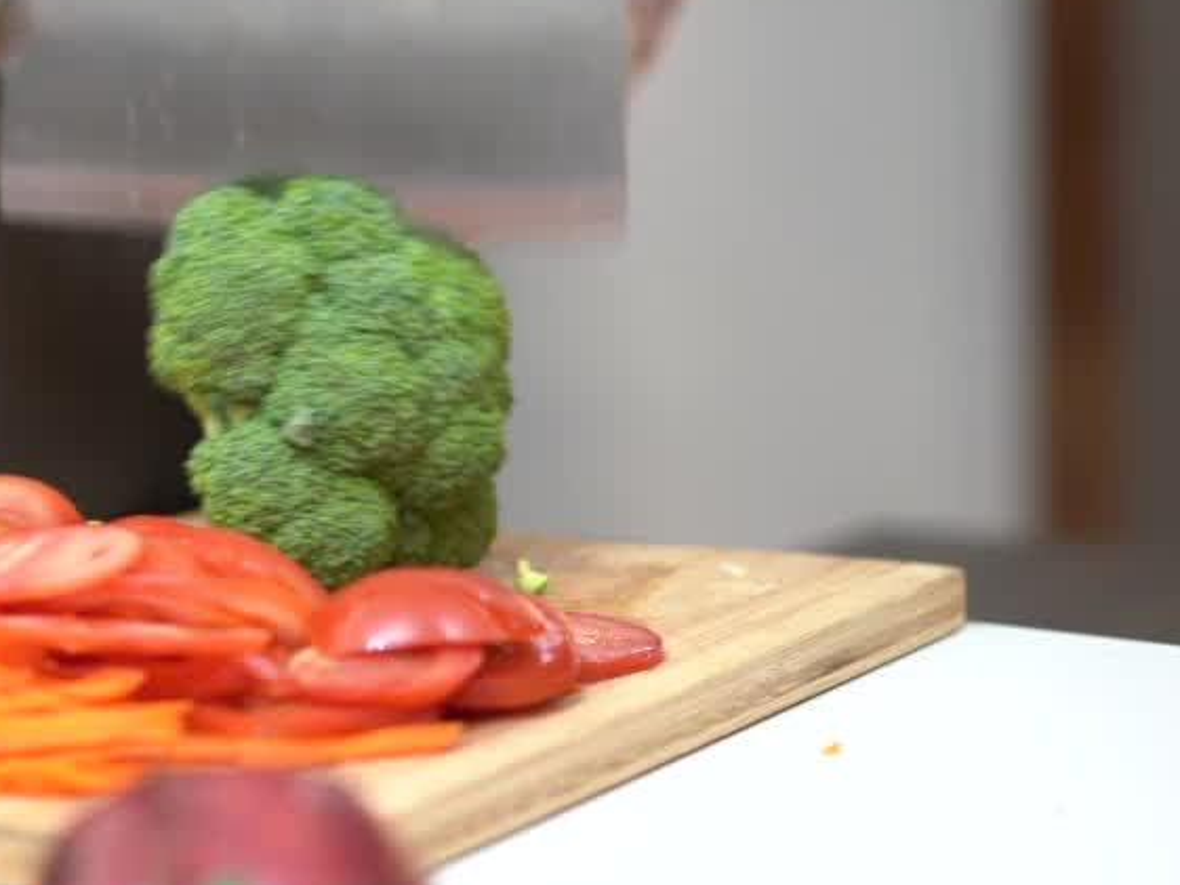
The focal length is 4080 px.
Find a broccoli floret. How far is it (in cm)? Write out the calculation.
Pixel: (333, 371)
Opposite edges: (221, 188), (453, 560)
Size in the image = sqrt((453 - 221)^2 + (560 - 188)^2) = 438 px
Real size: about 13.2 cm
Depth = focal length * real size / size in the image = 4080 * 13.2 / 438 = 123.0 cm
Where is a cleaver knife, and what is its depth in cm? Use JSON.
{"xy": [295, 80], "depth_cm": 130.6}
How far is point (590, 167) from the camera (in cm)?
129.5
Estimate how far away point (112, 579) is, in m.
1.089
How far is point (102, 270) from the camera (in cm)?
144.8
